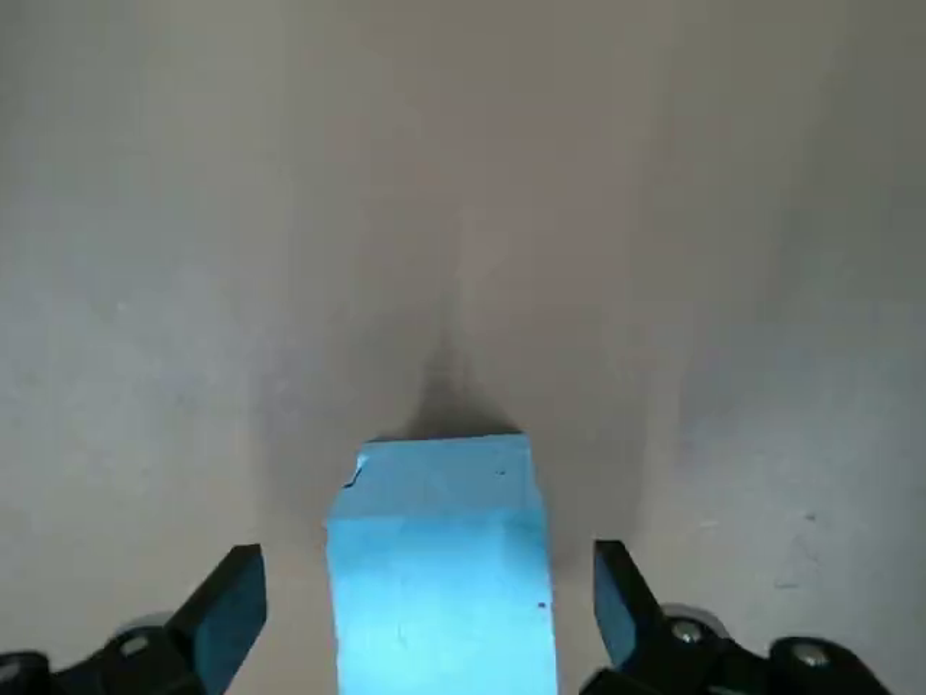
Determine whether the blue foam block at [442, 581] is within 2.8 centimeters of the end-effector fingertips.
yes
